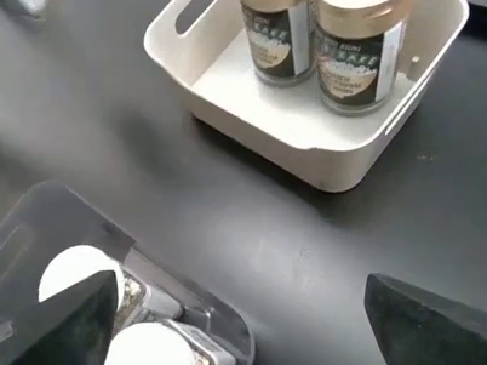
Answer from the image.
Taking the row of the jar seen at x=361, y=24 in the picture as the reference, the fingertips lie below it.
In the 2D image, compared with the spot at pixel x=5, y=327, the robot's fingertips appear higher.
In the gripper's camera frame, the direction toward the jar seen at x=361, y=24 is up.
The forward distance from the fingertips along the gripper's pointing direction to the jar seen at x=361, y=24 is 162 millimetres.
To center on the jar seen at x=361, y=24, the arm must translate right.
